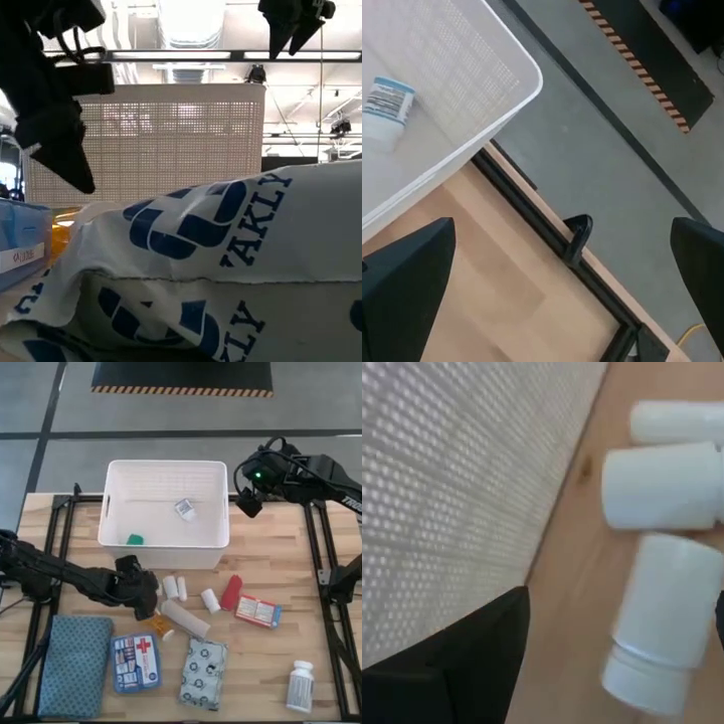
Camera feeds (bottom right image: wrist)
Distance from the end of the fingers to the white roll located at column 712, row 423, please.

I'd put it at 10.2 centimetres.

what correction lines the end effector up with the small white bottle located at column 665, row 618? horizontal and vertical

2.0 centimetres right and 2.1 centimetres down in the end effector's frame.

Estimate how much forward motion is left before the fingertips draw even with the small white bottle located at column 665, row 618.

About 2.2 centimetres along the axis.

